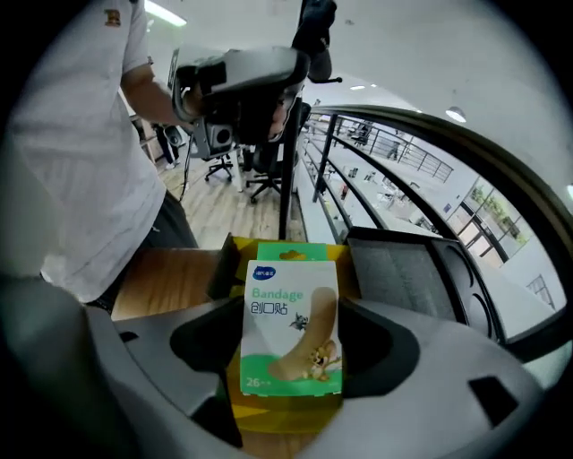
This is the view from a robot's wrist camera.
Measured from the camera, the closer of point <327, 144> and point <407, 298> is point <407, 298>.
The z-distance from the camera to point <387, 300> is 0.112m.
For point <202, 291> versus point <256, 151>, the deeper object is point <256, 151>.
Subtracting the depth of point <268, 307> from that of point <395, 177> gives 0.295m.
The Euclidean distance from point <395, 177> to point <387, 300> measures 0.456m.
